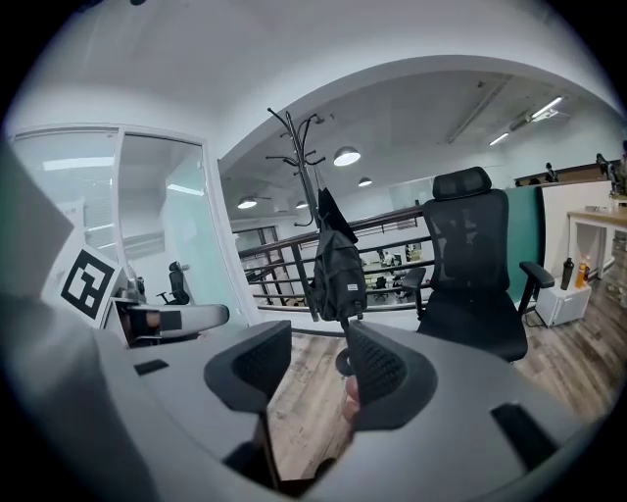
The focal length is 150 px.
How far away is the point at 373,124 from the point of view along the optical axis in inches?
116.69

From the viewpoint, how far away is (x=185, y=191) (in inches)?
50.00

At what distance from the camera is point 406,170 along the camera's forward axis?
14.484ft

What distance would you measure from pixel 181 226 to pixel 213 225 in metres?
0.56

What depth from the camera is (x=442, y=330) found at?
0.48m

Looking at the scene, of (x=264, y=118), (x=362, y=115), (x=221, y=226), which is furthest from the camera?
(x=362, y=115)

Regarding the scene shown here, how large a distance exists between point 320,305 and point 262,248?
1039mm

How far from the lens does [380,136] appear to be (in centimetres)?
350.3

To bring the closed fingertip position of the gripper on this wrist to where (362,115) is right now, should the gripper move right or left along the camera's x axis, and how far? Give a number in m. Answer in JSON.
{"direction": "right", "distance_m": 1.055}

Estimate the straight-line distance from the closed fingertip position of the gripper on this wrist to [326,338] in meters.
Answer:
1.39

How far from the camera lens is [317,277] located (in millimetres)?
691

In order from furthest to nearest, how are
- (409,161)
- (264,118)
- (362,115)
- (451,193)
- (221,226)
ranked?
(409,161) > (362,115) > (221,226) > (264,118) > (451,193)

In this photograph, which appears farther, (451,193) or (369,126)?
(369,126)

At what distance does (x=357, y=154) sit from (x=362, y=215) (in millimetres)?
3495

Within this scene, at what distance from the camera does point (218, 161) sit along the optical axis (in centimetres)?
143.1

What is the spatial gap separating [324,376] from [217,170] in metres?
2.23

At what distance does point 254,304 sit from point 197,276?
818mm

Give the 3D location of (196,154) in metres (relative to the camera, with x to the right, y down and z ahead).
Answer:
(-1.352, -1.055, 1.222)

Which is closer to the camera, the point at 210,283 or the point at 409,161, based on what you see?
the point at 210,283

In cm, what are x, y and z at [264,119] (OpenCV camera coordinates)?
(-50.0, -121.9, 109.0)

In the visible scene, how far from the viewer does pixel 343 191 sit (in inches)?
218.83

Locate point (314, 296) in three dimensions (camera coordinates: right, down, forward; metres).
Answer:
(-0.010, 0.229, 0.686)

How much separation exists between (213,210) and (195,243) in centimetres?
48.0

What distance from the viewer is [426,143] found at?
3.65 m

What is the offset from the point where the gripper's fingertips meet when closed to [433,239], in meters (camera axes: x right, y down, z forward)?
(0.705, -0.106, 0.650)

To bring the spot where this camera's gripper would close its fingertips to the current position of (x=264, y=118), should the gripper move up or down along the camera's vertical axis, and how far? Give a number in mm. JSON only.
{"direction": "up", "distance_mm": 1283}

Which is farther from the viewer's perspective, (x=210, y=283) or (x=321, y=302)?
(x=210, y=283)
